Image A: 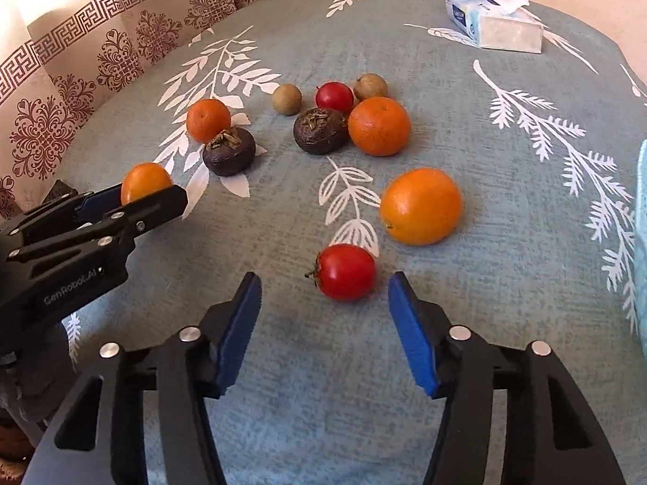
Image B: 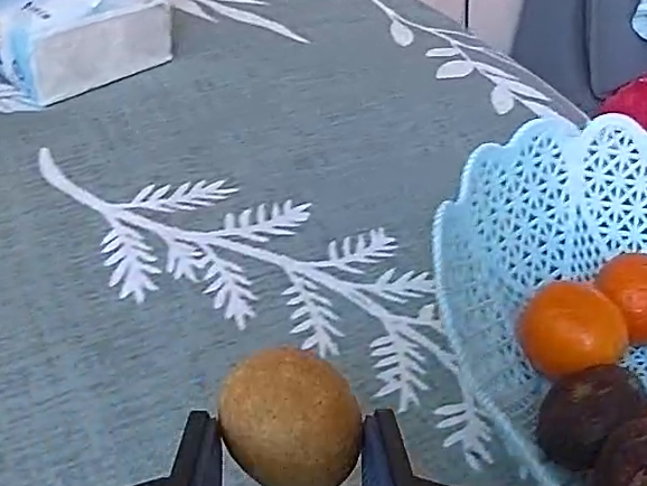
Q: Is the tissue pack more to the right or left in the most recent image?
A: left
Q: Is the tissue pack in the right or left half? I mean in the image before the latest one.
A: right
